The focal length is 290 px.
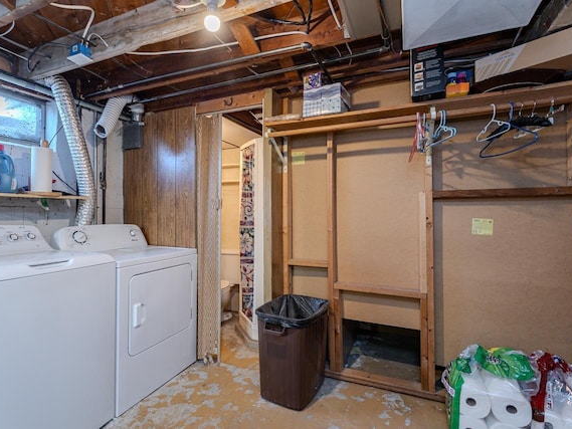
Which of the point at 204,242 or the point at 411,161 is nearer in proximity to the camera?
the point at 411,161

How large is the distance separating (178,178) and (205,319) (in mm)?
1255

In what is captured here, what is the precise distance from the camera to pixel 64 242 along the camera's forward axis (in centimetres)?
200

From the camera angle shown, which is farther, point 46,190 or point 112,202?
point 112,202

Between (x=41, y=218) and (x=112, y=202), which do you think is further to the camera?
(x=112, y=202)

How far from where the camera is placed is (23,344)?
134 cm

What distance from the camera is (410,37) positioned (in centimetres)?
164

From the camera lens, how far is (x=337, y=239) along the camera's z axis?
228 cm

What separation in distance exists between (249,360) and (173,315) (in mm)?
769

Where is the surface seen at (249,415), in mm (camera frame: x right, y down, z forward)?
(-224, 1234, 1796)

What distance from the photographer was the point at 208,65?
203 cm

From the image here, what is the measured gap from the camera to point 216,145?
8.11ft

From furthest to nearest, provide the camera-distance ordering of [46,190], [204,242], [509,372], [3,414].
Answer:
[204,242], [46,190], [509,372], [3,414]

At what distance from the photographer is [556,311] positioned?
5.93 ft

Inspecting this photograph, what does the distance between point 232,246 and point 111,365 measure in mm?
2086

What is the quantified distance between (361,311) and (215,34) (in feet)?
7.16

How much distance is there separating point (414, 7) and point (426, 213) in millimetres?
1170

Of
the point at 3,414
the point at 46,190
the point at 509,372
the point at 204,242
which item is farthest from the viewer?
the point at 204,242

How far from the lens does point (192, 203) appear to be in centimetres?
251

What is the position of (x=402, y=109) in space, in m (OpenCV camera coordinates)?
(0.72, -0.65, 1.84)

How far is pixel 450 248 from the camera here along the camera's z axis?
2009 mm

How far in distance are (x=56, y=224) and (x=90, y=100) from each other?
1.12 m

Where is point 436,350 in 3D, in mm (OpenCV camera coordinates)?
(1030, 931, 2050)
